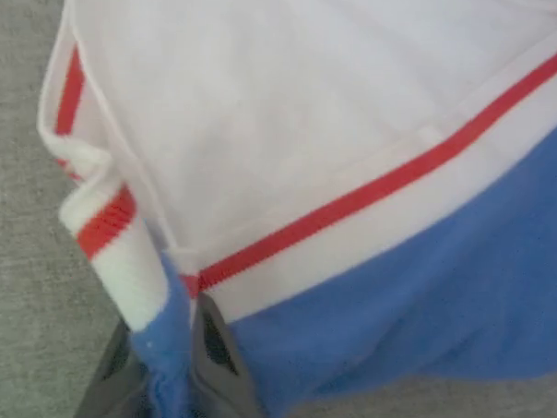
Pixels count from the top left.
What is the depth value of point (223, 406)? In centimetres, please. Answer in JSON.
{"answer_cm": 6.8}
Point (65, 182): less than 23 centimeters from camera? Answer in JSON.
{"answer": true}
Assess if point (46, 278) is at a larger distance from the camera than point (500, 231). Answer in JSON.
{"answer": false}
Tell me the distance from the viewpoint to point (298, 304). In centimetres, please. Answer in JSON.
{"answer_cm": 10.3}
